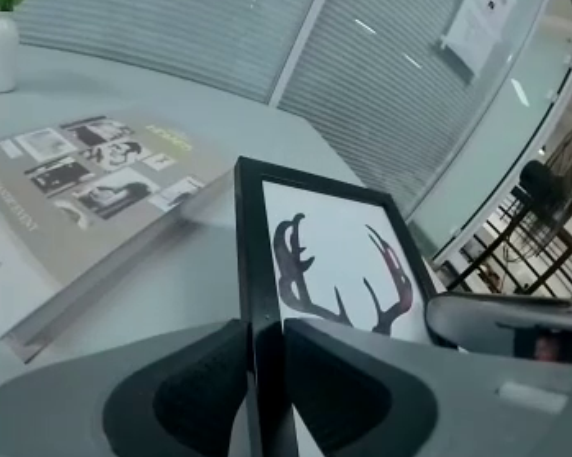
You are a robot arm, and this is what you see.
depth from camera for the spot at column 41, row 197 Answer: 11.8 cm.
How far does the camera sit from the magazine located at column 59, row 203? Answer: 12.3 cm.
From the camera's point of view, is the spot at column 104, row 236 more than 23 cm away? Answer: No.
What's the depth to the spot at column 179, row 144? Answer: 24.1 cm.
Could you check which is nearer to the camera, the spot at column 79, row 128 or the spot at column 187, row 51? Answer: The spot at column 79, row 128.
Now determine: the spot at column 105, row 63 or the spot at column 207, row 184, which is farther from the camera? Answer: The spot at column 105, row 63.
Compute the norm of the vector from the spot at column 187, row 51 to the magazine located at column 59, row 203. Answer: 64.4 cm.
